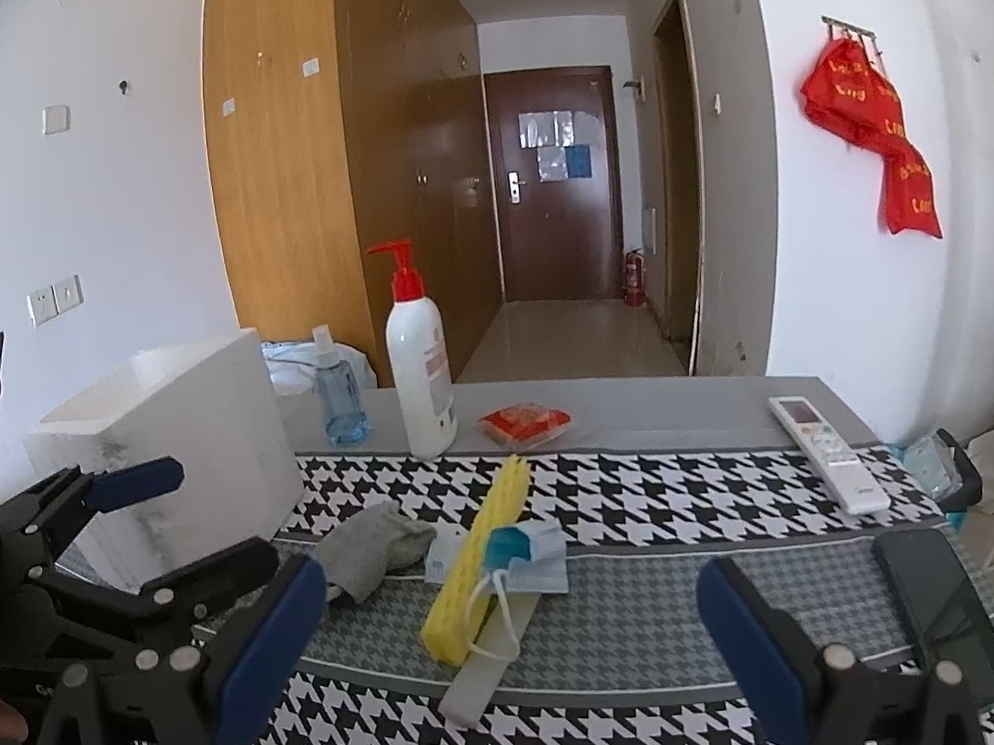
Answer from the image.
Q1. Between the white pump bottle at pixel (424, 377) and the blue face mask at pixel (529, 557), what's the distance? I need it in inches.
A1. 8.9 in

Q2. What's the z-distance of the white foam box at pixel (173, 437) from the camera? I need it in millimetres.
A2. 239 mm

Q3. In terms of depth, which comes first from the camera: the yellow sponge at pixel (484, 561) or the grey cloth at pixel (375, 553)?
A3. The yellow sponge

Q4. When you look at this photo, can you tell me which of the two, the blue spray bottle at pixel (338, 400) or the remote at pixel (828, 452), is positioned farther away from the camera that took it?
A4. The blue spray bottle

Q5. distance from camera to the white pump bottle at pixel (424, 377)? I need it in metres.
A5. 0.397 m

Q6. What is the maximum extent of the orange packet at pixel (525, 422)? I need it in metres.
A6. 0.075 m

